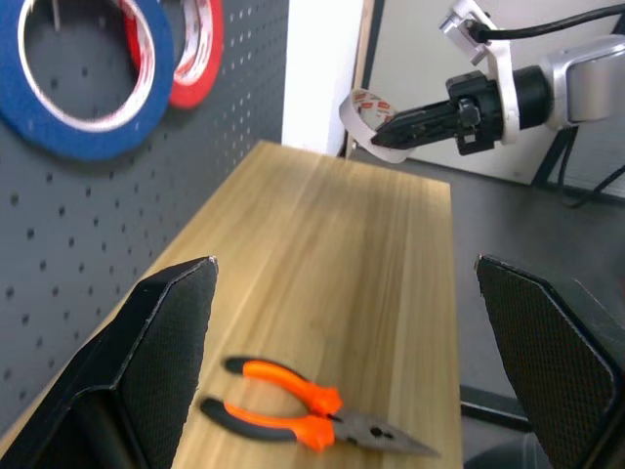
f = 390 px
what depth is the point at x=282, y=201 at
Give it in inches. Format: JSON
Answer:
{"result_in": 18.6}
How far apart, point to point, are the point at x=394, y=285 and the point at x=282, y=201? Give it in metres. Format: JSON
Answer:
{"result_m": 0.173}
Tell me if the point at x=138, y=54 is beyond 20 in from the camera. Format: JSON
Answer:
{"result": false}
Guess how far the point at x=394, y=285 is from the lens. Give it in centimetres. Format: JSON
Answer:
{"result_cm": 38.7}
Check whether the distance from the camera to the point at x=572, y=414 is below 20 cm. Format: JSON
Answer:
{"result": true}
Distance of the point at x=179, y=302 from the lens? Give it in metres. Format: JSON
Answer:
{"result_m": 0.079}
